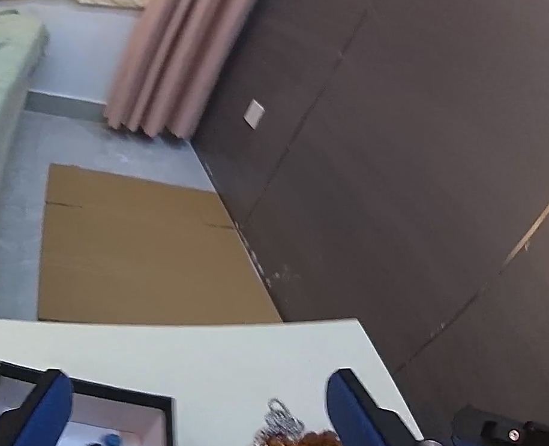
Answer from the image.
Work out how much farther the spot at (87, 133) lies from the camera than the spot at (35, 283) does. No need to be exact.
Around 0.7 metres
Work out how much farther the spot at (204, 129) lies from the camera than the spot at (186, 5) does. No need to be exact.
Around 0.4 metres
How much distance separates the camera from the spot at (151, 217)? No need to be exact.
Around 1.1 metres
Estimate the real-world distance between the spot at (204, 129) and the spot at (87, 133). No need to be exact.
Around 0.5 metres
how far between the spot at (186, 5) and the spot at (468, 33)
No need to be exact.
Around 1.0 metres
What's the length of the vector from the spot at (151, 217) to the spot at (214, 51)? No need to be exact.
Around 0.8 metres
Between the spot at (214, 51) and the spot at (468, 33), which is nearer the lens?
The spot at (468, 33)
